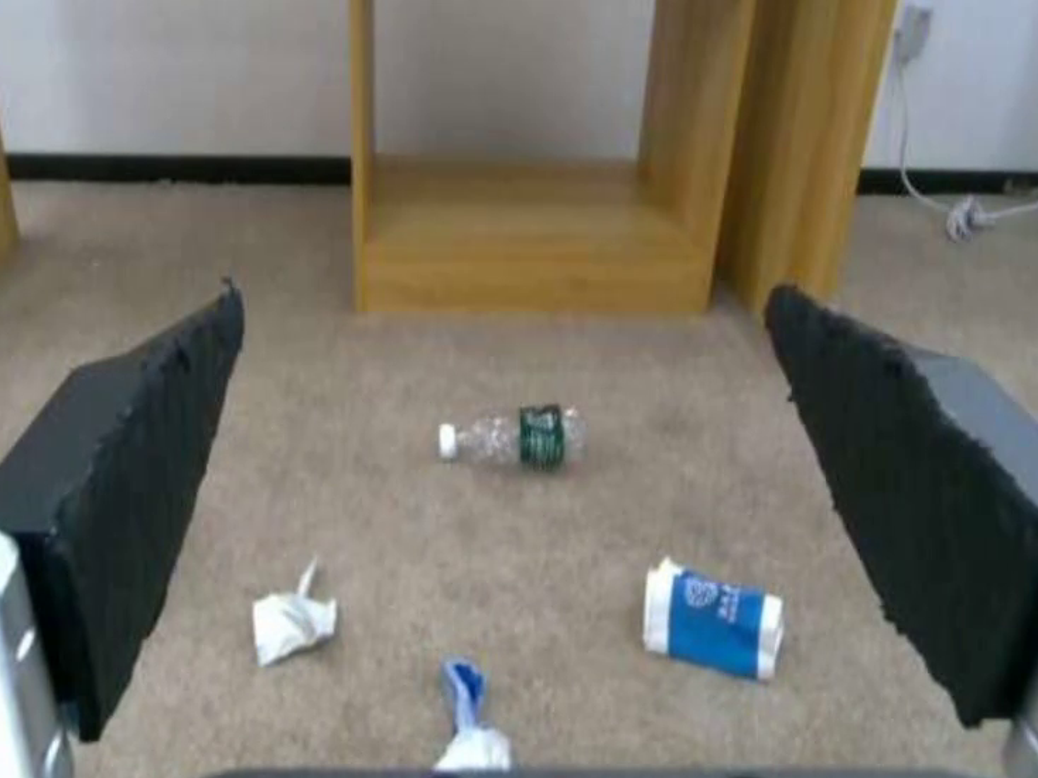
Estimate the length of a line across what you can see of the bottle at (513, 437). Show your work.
Physical size ≈ 17.5 cm
Edges: (437, 437), (584, 437)
Apparent size = 584 − 437 = 147 px
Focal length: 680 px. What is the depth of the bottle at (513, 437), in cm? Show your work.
Distance from the camera = focal length × physical size / apparent size = 680 × 17.5 / 147 = 81.0 cm
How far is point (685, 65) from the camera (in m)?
1.161
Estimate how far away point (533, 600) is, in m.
0.684
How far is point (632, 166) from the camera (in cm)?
140.3
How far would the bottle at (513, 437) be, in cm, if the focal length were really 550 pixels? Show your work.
Distance from the camera = focal length × physical size / apparent size = 550 × 17.5 / 147 = 65.5 cm
